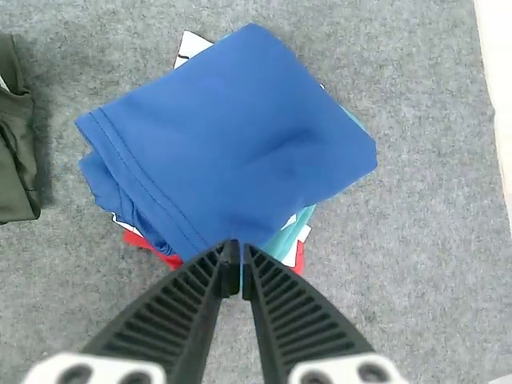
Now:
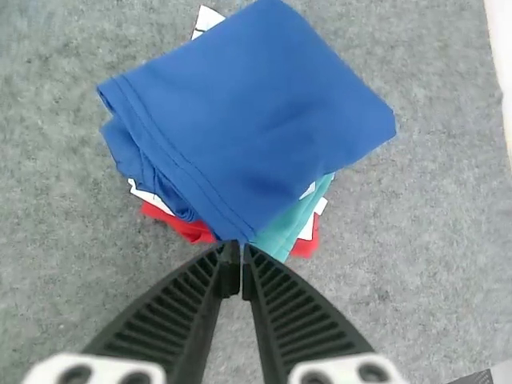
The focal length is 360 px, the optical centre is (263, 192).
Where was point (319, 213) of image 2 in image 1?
[303, 240]
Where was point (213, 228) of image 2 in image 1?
hidden
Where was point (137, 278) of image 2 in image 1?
[120, 304]
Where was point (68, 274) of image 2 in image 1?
[51, 302]
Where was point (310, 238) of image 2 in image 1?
[293, 264]
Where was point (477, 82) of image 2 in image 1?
[468, 100]
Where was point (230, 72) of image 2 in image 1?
[211, 103]
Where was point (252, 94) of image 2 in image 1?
[232, 125]
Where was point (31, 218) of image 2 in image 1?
[14, 246]
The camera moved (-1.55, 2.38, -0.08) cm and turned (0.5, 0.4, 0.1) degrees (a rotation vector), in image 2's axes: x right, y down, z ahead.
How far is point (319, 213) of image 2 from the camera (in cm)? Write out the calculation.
Match in image 1: (303, 240)
Lens distortion: small
With the camera's turn undone = (303, 240) rotated by (-0.5, -0.4, -0.1) degrees = (301, 243)
Shift in y = 243 - 213 = 30 px
Pixels from centre = 243 - 192 = 51 px
Depth = (focal length × move down - pixels from centre × move ahead) / shift = (360 × 2.38 - 51 × (-0.08)) / 30 = (856.8 - (-4.08)) / 30 = 860.88 / 30 = 28.7 cm
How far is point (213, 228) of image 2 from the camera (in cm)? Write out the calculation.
Match in image 1: hidden, so can't triangulate
Estimated depth ≈ 21.5 cm
